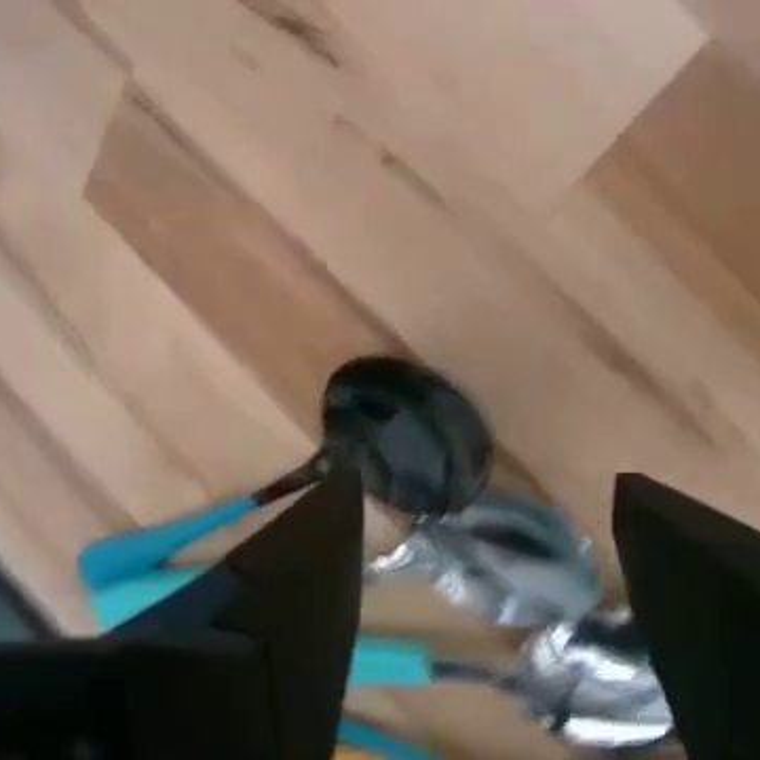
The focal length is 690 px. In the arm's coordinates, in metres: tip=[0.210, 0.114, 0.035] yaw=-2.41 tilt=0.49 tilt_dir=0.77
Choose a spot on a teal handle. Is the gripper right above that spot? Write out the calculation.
Teal handle: pixel (125, 556)
Where the gripper would land: (591, 396)
Error right in the picture ~ -0.157 m
Error up in the picture ~ -0.088 m
Picture right, in the arm's axes = (cos(yaw), sin(yaw)) = (cos(-2.41), sin(-2.41)) = (-0.744, -0.668)
Picture up, in the arm's axes = (-sin(yaw), cos(yaw)) = (0.668, -0.744)
Move = error right * picture right + error up * picture up = -0.157 * (-0.744, -0.668) + (-0.088) * (0.668, -0.744) = (0.058, 0.170) m
New position = tip + move = (0.210, 0.114) + (0.058, 0.170) = (0.268, 0.284) m
Distance to move = sqrt(0.058**2 + 0.170**2) = 0.180 m
Lined up (within 0.02 m)? 0.180 >= 0.02, so no
